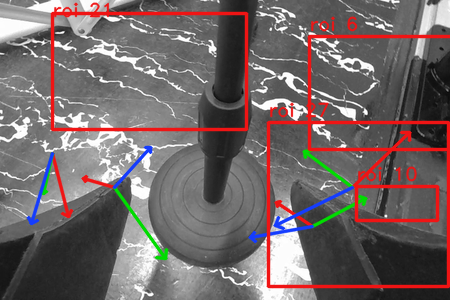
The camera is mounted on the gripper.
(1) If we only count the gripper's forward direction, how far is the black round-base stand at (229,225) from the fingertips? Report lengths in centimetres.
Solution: 2 centimeters
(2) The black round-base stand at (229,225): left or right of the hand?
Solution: right
